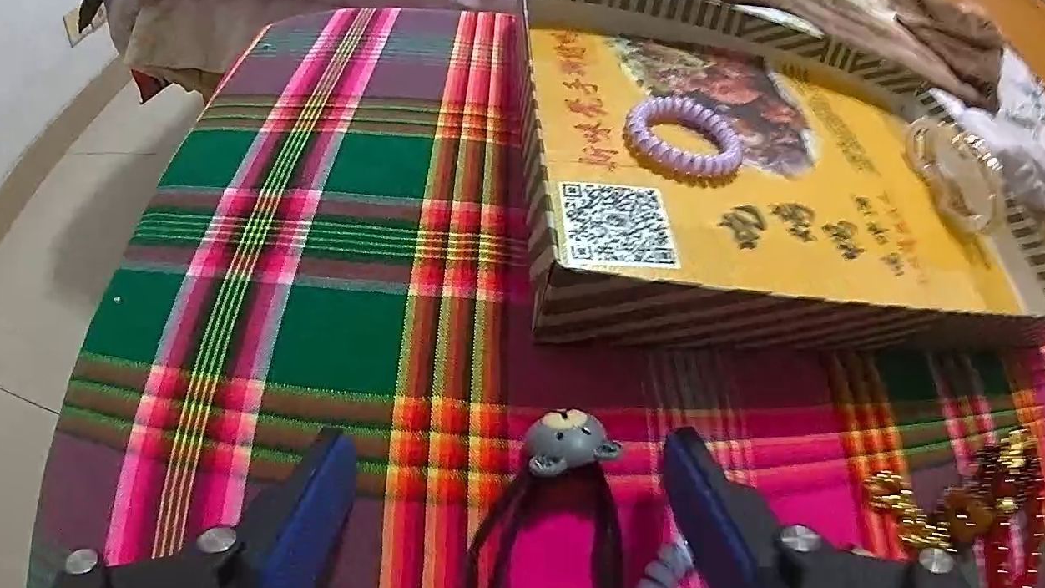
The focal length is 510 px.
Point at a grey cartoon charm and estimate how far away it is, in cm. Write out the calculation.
Position in the image: (560, 443)
Edges: (525, 452), (604, 428)
Span in pixels = √((604 - 525)² + (452 - 428)²) = 83 px
Physical span ≈ 2.0 cm
Distance from the camera = focal length × physical span / span in pixels = 510 × 2.0 / 83 = 12.3 cm
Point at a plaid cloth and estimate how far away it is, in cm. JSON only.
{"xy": [324, 261], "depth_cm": 15.7}
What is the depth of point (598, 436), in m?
0.12
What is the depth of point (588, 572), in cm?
11.2
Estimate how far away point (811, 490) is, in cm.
12.9
